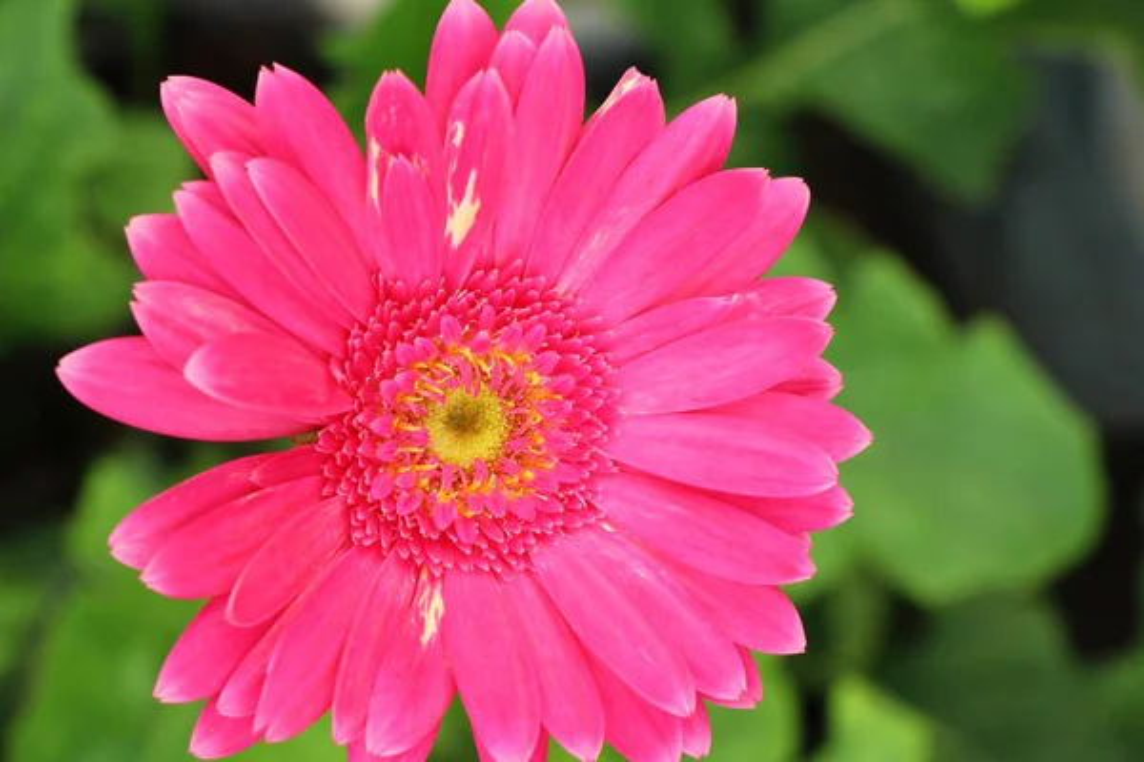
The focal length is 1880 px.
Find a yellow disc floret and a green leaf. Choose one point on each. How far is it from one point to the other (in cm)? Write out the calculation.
Yellow disc floret: at (468, 427), depth ≈ 23.5 cm
Green leaf: at (956, 446), depth ≈ 30.7 cm
Offset in the image plane ≈ 7.6 cm
Depth offset = 30.7 − 23.5 = 7.2 cm
Distance = √(offset in the image plane² + depth offset²) = √(7.6² + 7.2²) = 10.5 cm
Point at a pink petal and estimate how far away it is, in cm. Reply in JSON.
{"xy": [159, 395], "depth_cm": 18.9}
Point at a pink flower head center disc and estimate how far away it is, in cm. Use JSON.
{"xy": [469, 423], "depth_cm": 23.5}
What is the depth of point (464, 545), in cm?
22.2
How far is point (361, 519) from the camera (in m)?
0.21
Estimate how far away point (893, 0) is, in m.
0.33
